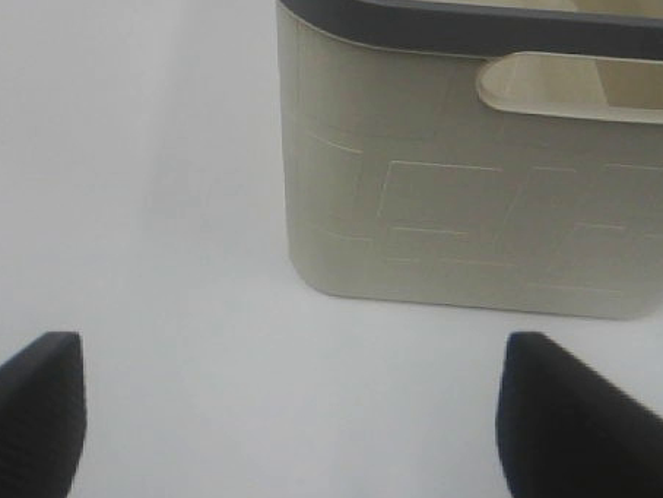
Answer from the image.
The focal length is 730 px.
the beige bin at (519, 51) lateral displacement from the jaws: 7.9cm to the right
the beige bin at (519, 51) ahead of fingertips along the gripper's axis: 14.5cm
